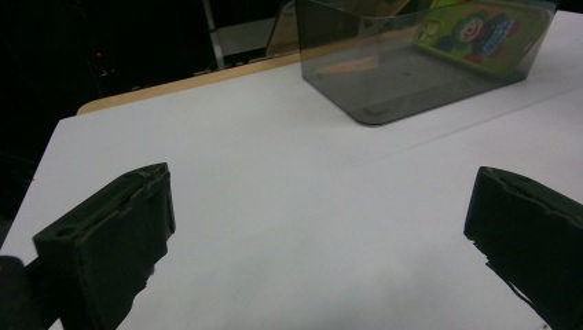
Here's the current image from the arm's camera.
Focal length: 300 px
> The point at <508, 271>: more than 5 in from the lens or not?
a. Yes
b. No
b
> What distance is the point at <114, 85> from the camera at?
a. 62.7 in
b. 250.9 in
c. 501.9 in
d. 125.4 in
a
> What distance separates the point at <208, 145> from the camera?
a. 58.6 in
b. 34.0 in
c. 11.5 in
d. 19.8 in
c
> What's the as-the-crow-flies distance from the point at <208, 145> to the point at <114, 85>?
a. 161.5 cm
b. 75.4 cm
a
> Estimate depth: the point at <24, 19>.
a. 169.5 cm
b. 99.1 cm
b
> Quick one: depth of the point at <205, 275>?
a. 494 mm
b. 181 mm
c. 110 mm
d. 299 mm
b
